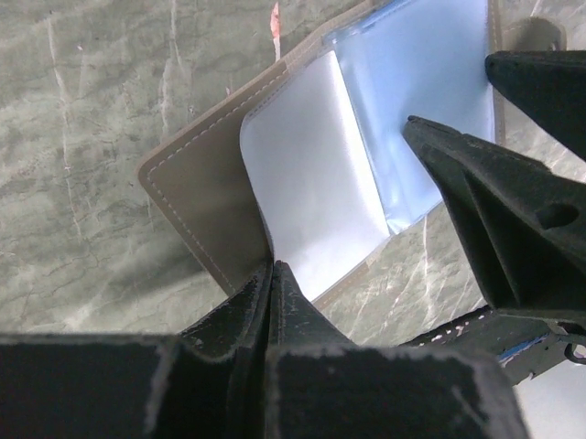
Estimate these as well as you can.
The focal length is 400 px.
How far is the spot at column 580, row 88 from the spot at column 81, row 261 (mm)? Digits only.
Answer: 179
How far is the spot at column 127, row 298 from the spot at column 352, row 138 (mm)? Digits only.
Answer: 107
How far is the spot at column 209, row 24 from the spot at column 550, row 344 (mm)? Digits only.
Answer: 394
Please tell me the depth of the spot at column 81, row 261 as seen from the camera. [mm] Digits only.
Answer: 134
Which is nearer to the camera, would you say: the spot at column 580, row 88 or the spot at column 343, row 240?
Answer: spot at column 580, row 88
i need the depth for the spot at column 209, row 24
[mm] Digits only.
Answer: 121
Would the spot at column 352, row 138 be more than 300 mm from the camera in this shot?
Answer: No.
